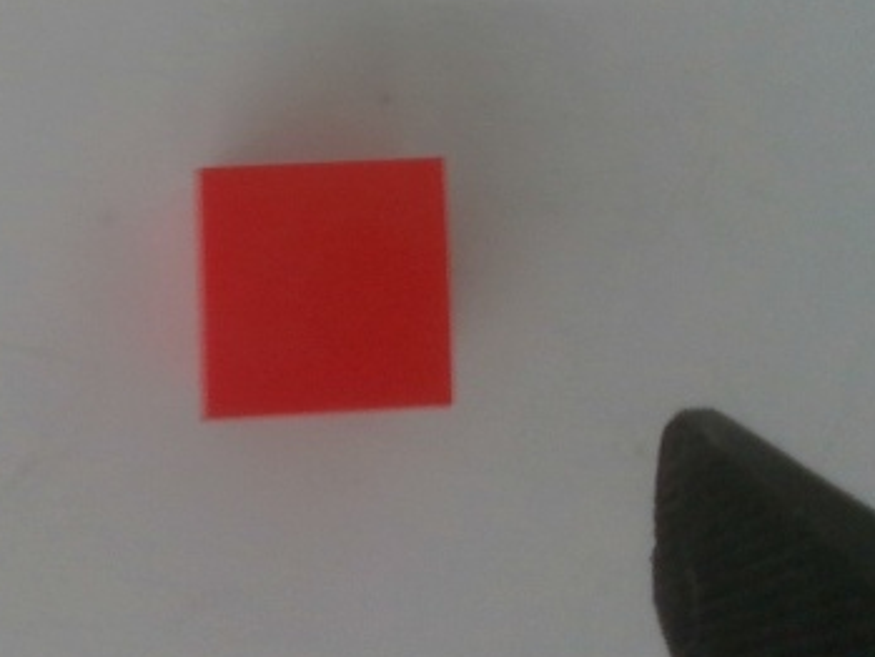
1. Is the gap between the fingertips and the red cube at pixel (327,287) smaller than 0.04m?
no
